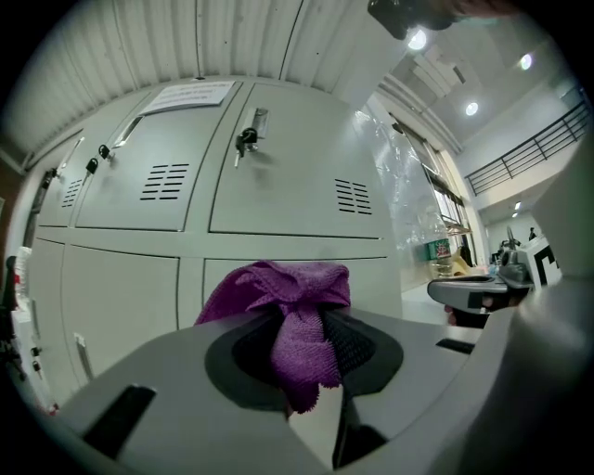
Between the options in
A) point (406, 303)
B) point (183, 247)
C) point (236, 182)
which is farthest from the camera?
point (406, 303)

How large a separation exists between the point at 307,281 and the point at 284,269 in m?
0.02

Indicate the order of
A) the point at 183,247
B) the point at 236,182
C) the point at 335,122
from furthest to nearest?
1. the point at 335,122
2. the point at 236,182
3. the point at 183,247

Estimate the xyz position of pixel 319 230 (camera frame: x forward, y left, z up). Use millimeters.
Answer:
(186, -28, 9)

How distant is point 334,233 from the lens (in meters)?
0.19

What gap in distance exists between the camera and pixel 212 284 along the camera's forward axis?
0.13 m

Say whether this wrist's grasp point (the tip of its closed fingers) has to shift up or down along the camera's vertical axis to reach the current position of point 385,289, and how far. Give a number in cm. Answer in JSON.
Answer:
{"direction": "down", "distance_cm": 3.1}

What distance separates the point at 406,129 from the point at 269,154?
494.4 centimetres

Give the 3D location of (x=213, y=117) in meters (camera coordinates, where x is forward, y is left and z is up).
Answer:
(0.186, 0.154, 0.219)

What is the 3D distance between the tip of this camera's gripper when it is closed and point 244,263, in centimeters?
8.3

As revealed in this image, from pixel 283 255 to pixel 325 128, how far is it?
276 mm

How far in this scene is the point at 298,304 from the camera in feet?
0.29

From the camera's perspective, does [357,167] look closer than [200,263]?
No

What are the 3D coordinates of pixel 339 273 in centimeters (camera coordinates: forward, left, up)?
(9.7, -2.9, -2.6)

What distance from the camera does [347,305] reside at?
0.309ft

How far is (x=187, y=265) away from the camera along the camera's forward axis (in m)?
0.13

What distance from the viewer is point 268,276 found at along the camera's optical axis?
9.3 cm

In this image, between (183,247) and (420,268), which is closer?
(183,247)

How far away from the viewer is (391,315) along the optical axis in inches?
7.37

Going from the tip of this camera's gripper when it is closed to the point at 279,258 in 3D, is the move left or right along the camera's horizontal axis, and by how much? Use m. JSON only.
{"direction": "left", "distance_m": 0.030}

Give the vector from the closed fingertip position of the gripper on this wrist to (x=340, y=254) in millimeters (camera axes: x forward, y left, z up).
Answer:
(76, -49, 29)

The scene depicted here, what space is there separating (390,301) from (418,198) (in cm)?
40.7

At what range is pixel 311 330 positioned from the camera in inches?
3.10

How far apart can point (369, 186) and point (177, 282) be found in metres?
0.33

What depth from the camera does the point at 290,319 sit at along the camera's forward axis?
0.08 m

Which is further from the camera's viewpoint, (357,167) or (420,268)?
(420,268)

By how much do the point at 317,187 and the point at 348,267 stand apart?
12.4 centimetres
